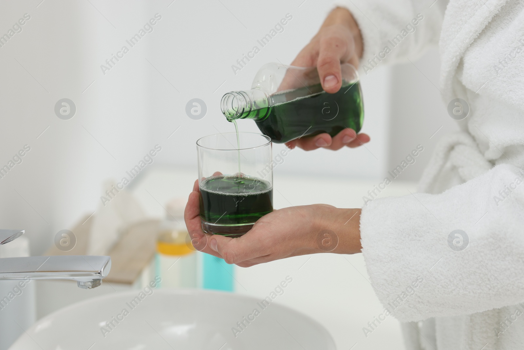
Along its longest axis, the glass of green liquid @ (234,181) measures 10.8 cm.
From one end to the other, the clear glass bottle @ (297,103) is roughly 16.4 cm.
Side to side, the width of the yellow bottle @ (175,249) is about 5.6 cm.
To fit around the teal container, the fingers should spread 5.3 cm.
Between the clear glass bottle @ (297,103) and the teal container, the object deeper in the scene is the teal container.
